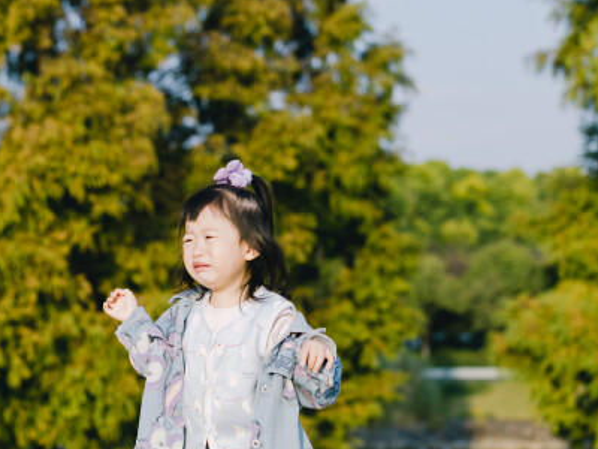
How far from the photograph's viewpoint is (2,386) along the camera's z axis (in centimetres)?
1109

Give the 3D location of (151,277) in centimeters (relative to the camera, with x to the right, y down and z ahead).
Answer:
(-145, 52, 1170)

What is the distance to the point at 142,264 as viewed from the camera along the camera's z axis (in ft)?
38.3

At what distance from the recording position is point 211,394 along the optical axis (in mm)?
3671

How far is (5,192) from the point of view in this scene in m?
10.5

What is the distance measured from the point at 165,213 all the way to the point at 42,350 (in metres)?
2.31

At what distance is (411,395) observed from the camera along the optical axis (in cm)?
3028

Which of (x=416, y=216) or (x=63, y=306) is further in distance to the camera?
(x=416, y=216)

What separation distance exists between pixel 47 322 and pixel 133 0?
3336mm

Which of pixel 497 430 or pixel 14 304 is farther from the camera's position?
pixel 497 430

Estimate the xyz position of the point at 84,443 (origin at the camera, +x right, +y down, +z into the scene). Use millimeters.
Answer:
(-2057, 2100, 11323)

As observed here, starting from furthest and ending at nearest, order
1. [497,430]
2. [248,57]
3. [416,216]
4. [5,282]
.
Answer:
1. [416,216]
2. [497,430]
3. [248,57]
4. [5,282]

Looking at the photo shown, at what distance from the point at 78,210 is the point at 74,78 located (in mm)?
1239

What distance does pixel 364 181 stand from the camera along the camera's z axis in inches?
558

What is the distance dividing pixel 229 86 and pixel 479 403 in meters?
24.4

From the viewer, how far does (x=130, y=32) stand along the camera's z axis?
1128 cm

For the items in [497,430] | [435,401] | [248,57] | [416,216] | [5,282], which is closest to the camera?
[5,282]

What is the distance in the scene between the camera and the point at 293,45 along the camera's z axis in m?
14.9

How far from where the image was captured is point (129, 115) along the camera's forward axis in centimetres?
1099

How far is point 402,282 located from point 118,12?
18.0 feet

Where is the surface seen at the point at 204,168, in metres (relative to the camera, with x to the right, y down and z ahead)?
(-0.97, -0.57, 12.14)

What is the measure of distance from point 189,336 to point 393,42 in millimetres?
11188

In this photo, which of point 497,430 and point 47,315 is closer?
point 47,315
